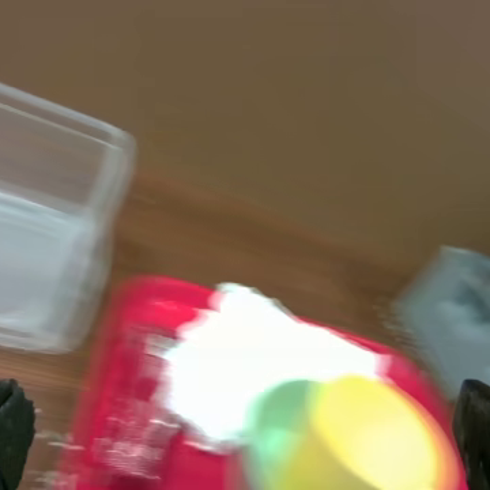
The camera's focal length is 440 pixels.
Determine the left-right offset of the yellow cup @ (365, 441) from the fingertips.
1. 6 centimeters right
2. 6 centimeters left
1
Along the direction of approach, how far does the yellow cup @ (365, 441) lie ahead of the tips?
1. 9 centimeters
2. 32 centimeters
3. 14 centimeters
4. 21 centimeters
1
